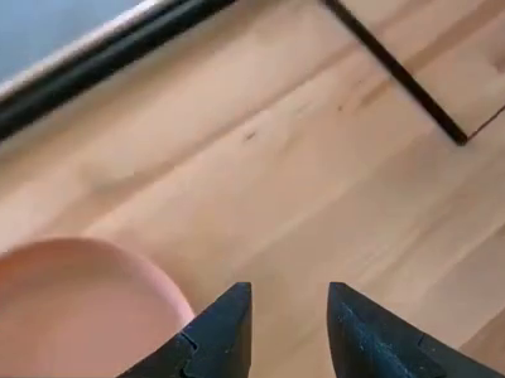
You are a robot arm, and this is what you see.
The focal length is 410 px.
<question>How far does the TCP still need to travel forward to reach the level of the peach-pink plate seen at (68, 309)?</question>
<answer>0.149 meters</answer>
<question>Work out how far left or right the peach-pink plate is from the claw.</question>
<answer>0.141 meters left</answer>
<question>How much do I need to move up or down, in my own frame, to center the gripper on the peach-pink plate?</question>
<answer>0.092 meters down</answer>
